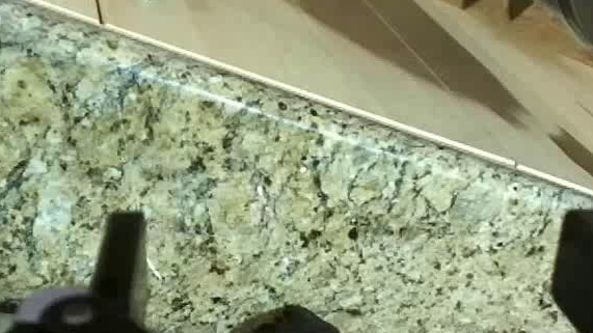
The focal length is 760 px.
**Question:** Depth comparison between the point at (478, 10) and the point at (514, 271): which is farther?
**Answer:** point at (478, 10)

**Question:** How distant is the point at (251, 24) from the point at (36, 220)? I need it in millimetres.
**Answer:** 309

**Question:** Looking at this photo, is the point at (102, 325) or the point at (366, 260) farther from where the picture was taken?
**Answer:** point at (366, 260)

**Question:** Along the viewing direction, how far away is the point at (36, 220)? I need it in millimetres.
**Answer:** 475

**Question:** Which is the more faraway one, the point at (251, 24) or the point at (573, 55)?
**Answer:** point at (573, 55)

